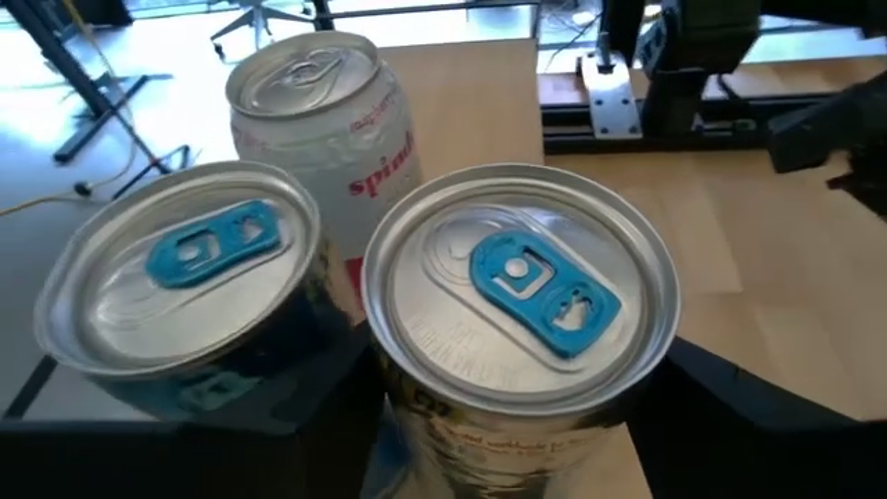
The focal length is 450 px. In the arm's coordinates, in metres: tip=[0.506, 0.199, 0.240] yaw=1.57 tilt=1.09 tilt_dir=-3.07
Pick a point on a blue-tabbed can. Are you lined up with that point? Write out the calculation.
Blue-tabbed can: pixel (520, 326)
Spot straight below the gripper: (489, 332)
Gap right in the image: about 0.007 m
Gap up in the image: about -0.016 m
Image right, in the arm's axes = (cos(yaw), sin(yaw)) = (cos(1.57), sin(1.57)) = (0.001, 1.000)
Image up, in the arm's axes = (-sin(yaw), cos(yaw)) = (-1.000, 0.001)
Move = gap right * image right + gap up * image up = 0.007 * (0.001, 1.000) + (-0.016) * (-1.000, 0.001) = (0.016, 0.007) m
New position = tip + move = (0.506, 0.199) + (0.016, 0.007) = (0.522, 0.206) m
Length of the move = sqrt(0.016^2 + 0.007^2) = 0.017 m
Lined up (within 0.02 m)? 0.017 < 0.02, so yes
